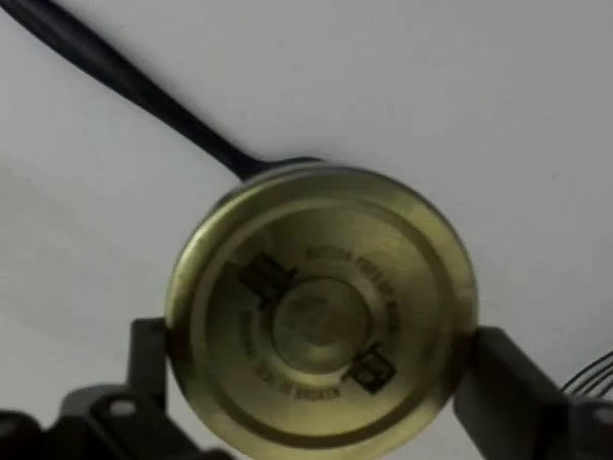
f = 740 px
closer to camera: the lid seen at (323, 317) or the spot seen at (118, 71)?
The lid

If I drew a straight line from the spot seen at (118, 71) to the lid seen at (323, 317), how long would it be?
Approx. 23.6 cm

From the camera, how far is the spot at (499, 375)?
Approx. 15.6 cm

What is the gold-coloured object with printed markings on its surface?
It is the metal lid of a jar.

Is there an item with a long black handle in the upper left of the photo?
Yes, an item with a long black handle is visible in the upper left.

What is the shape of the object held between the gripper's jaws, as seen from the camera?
The object appears circular from the camera's viewpoint.

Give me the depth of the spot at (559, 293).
Approx. 40.9 cm

